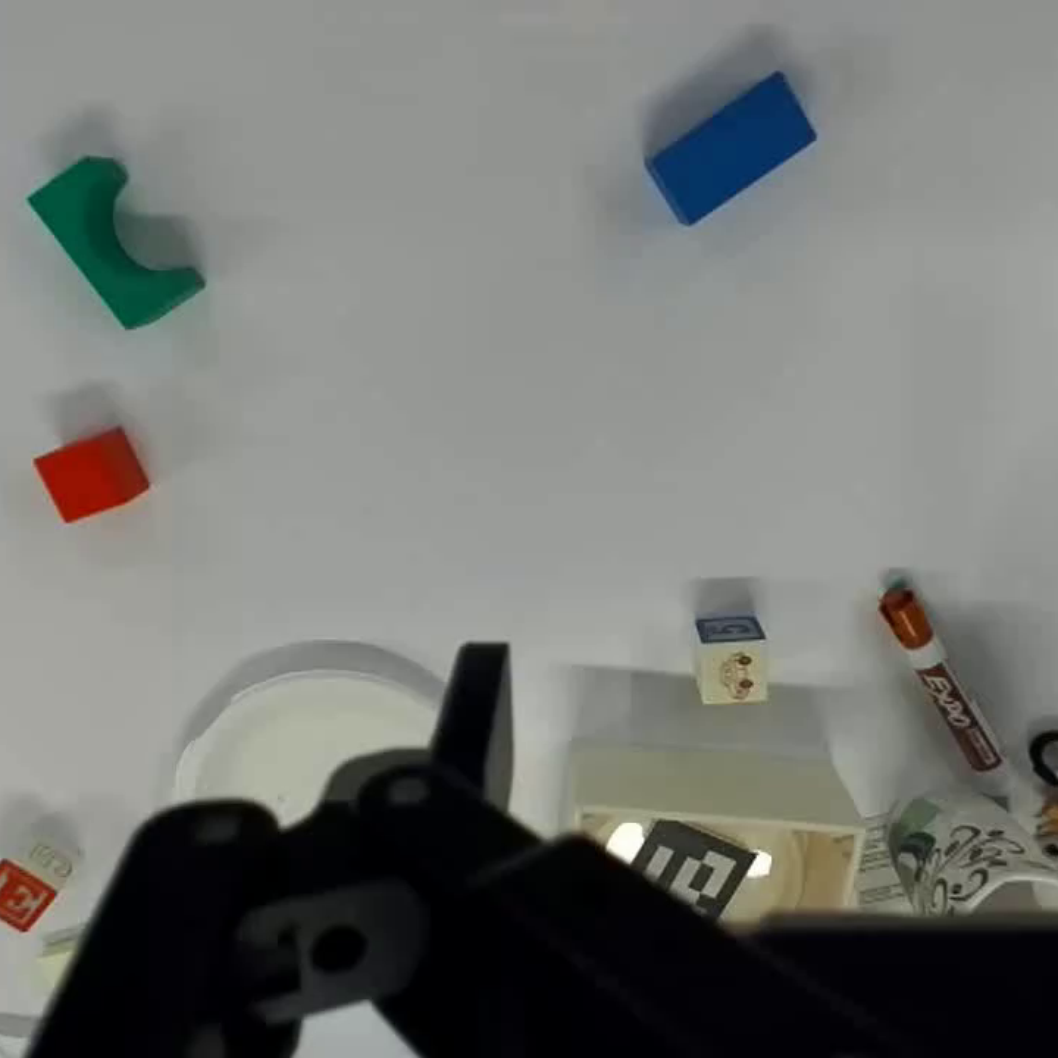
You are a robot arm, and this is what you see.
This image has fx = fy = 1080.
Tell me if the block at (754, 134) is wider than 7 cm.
no
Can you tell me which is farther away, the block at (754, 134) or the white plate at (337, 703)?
the white plate
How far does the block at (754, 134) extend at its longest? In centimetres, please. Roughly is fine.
approximately 6 cm
